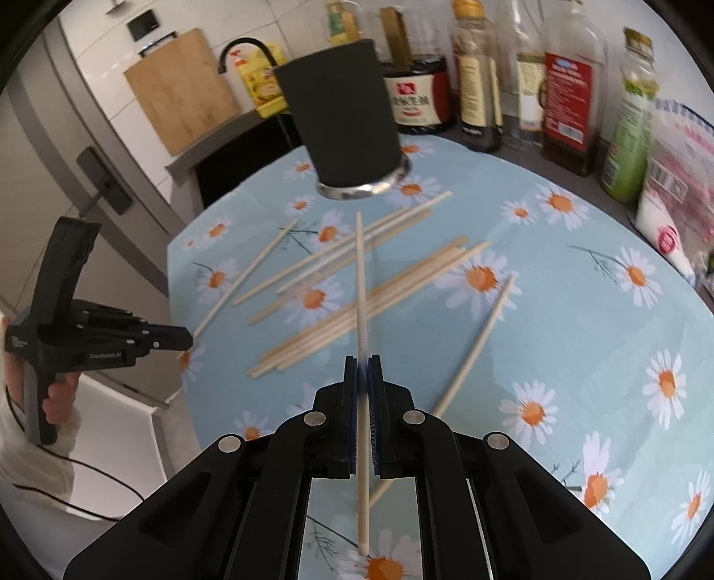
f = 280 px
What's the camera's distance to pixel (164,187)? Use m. Approximately 0.685 metres
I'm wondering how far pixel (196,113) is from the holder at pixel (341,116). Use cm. Approximately 69.6 centimetres
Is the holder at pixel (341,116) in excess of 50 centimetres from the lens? No
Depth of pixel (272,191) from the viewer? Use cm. Approximately 35.5 centimetres
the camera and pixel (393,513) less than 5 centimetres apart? No
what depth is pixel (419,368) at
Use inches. Approximately 6.6 inches
